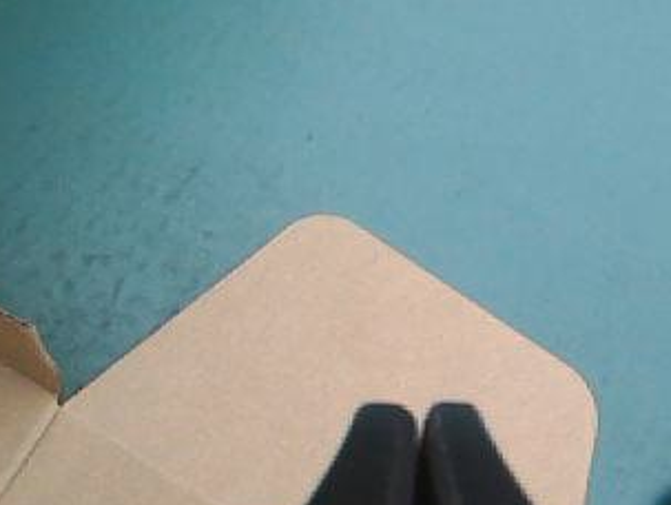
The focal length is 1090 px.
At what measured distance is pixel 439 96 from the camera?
37.9cm

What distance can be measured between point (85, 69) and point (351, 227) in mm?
101

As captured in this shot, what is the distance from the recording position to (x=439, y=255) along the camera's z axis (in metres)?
0.37

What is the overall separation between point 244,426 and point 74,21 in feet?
0.47

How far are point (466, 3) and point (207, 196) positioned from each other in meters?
0.12

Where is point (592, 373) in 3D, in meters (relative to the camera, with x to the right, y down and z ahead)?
(0.088, 0.041, 0.372)

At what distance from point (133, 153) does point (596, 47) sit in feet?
0.55

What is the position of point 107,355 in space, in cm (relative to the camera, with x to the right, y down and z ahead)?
(-7.1, 3.2, 35.0)

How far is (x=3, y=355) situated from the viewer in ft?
1.10

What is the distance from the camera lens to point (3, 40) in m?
0.36

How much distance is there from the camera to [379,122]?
0.37 m

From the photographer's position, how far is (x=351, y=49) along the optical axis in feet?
1.24

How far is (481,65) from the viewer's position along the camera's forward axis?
38.3 cm

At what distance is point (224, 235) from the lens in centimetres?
36.1

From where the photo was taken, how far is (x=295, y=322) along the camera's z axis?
360 millimetres

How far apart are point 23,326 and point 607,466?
0.20 metres

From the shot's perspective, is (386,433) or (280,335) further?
(280,335)

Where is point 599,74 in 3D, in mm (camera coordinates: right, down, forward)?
(95, -65, 389)

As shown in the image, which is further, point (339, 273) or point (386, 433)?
point (339, 273)

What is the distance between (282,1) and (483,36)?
0.07 metres
